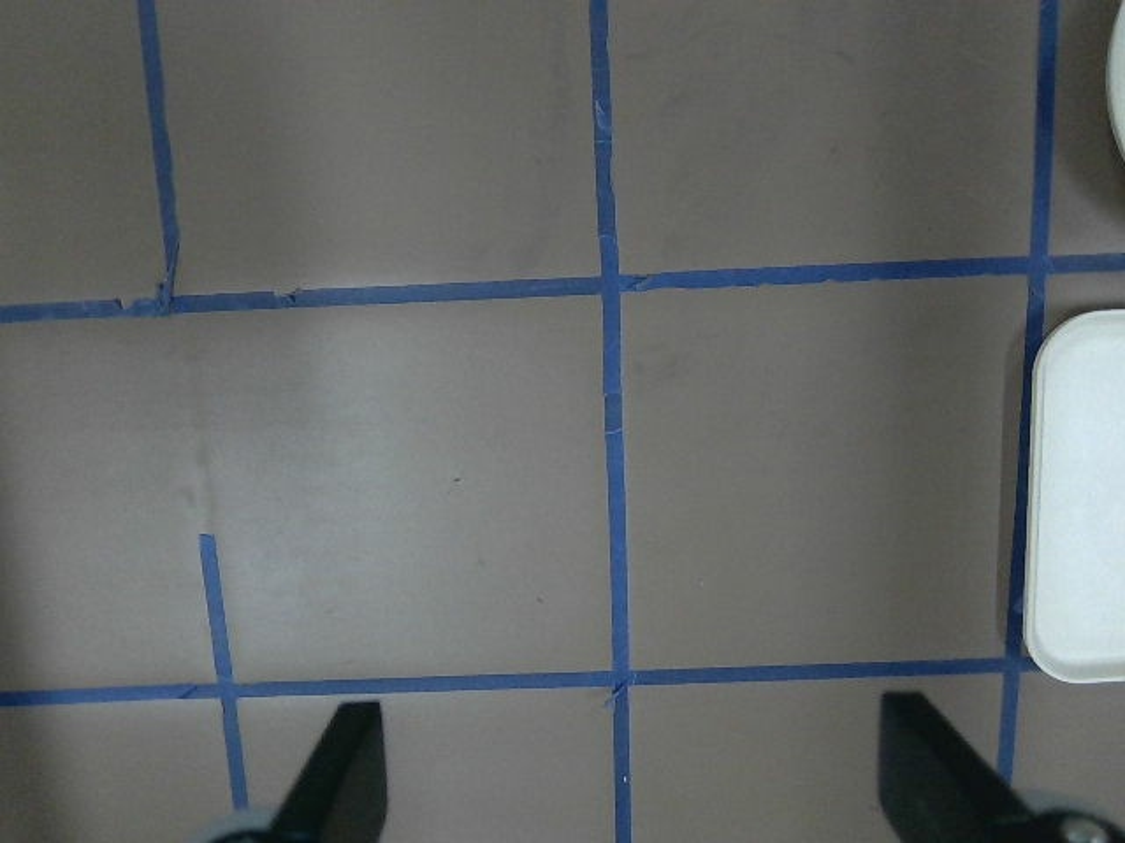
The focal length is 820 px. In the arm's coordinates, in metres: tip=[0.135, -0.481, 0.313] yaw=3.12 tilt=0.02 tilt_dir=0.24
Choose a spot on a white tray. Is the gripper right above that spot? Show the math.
White tray: pixel (1076, 504)
Spot straight below the gripper: (599, 456)
Gap right in the image: about 0.279 m
Gap up in the image: about -0.034 m
Image right, in the arm's axes = (cos(yaw), sin(yaw)) = (cos(3.12), sin(3.12)) = (-1.000, 0.022)
Image up, in the arm's axes = (-sin(yaw), cos(yaw)) = (-0.022, -1.000)
Move = gap right * image right + gap up * image up = 0.279 * (-1.000, 0.022) + (-0.034) * (-0.022, -1.000) = (-0.278, 0.040) m
Goal = tip + move = (0.135, -0.481) + (-0.278, 0.040) = (-0.143, -0.441) m
Distance to move = sqrt((-0.278)^2 + 0.040^2) = 0.281 m
Lined up (within 0.02 m)? 0.281 >= 0.02, so no
